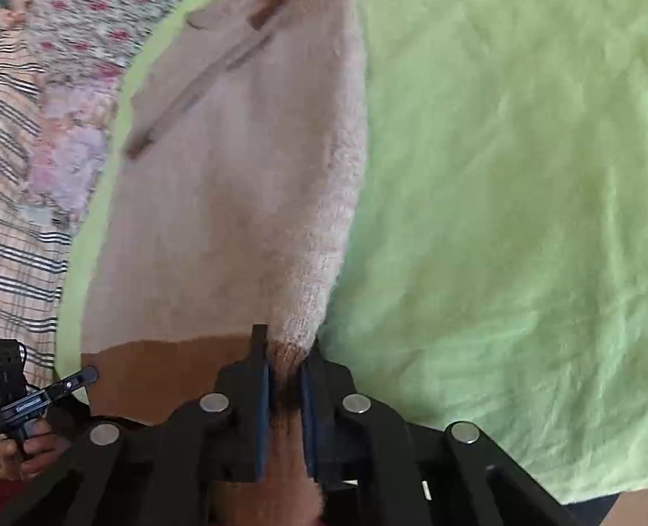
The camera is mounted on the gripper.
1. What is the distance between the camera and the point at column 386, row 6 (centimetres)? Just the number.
15.8
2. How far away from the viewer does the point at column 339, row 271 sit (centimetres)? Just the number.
11.9
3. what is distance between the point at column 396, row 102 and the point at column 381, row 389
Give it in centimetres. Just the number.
10.4
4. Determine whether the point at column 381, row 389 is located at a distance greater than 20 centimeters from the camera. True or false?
false
